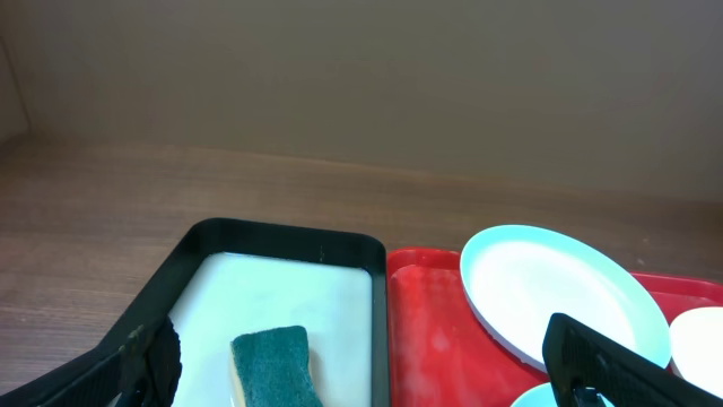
1. How far off is the back blue plate at (559,292) from whoever took this picture? A rough figure will do.
37 centimetres.
2. Which has the lower depth value, the red tray at (436,334) or the point at (229,237)?
The red tray at (436,334).
3. Depth estimate for the sponge at (273,362), please. A rough figure will do.
24 centimetres.
4. How far would I have to move to get from the red tray at (436,334) to the sponge at (273,362) in a straight line? A rough figure will do.
14 centimetres.
